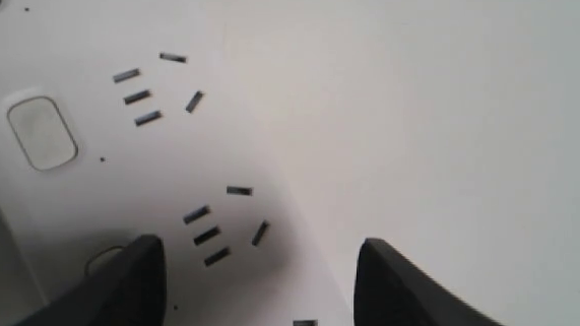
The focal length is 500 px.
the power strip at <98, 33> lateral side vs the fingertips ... left
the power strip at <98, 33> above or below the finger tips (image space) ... above
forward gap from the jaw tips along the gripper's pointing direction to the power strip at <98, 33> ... 34 millimeters
